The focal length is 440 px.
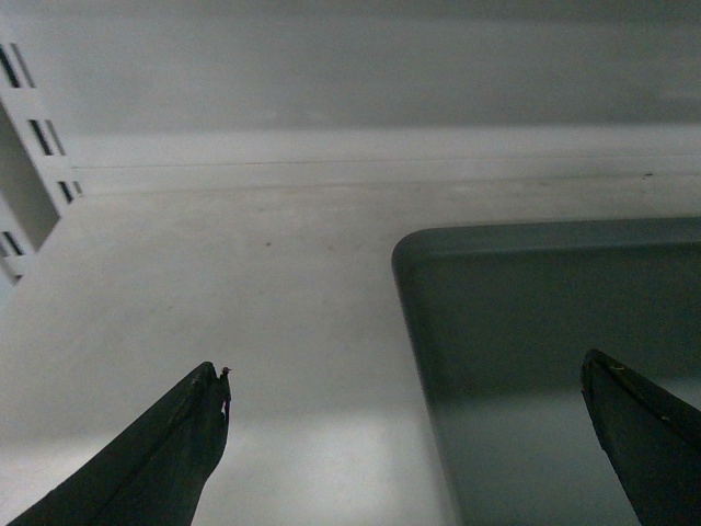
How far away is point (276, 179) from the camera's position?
0.354 metres

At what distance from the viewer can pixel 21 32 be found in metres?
0.274

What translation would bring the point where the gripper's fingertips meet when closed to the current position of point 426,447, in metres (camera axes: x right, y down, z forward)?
(0.022, 0.055, 0.095)

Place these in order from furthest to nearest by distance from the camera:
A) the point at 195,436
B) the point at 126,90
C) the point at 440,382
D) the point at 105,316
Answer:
the point at 126,90
the point at 105,316
the point at 440,382
the point at 195,436

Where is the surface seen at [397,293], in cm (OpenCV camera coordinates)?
(2.4, 1.3, 27.1)

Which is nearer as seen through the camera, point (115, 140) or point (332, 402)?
point (332, 402)

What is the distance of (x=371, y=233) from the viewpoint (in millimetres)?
317

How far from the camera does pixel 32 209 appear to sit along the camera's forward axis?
14.29 inches

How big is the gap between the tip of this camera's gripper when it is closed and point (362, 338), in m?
0.144

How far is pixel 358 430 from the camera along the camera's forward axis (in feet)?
0.661

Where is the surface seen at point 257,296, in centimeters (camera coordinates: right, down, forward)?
(-6.0, 1.4, 26.5)

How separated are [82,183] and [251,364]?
8.78 inches

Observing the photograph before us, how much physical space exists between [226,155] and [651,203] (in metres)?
0.348

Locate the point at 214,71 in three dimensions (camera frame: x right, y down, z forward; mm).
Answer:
(-97, -137, 299)

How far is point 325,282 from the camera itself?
10.88 inches

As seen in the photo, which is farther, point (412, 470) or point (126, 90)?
point (126, 90)

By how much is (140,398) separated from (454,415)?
0.149 metres

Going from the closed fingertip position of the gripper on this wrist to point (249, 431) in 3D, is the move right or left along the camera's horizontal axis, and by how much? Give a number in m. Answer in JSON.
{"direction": "left", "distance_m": 0.058}

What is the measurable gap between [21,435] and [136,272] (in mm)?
111

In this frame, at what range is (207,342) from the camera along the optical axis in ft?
0.782

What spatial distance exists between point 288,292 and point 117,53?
0.632ft

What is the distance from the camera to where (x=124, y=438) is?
74 millimetres

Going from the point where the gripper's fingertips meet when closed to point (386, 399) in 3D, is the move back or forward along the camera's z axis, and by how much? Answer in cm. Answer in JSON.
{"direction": "forward", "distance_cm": 11.4}

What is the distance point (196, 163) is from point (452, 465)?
0.279m

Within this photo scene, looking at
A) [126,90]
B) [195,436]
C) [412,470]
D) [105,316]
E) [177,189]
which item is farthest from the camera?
[177,189]

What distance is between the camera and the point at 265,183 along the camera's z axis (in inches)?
13.95

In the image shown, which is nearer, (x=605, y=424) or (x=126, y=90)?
(x=605, y=424)
